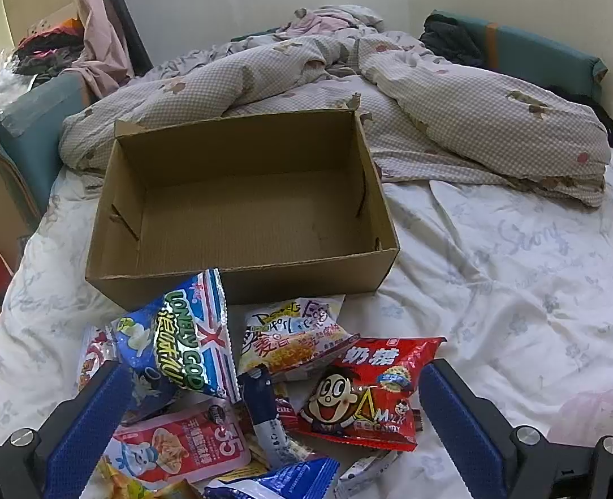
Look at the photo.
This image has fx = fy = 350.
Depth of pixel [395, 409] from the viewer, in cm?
about 20.9 cm
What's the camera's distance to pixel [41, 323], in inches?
about 12.8 in
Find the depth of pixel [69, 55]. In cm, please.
about 79.3 cm
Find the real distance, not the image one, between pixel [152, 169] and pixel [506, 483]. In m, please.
about 0.443 m
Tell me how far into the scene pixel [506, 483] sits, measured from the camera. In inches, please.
about 2.1 in
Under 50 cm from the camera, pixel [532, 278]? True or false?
true
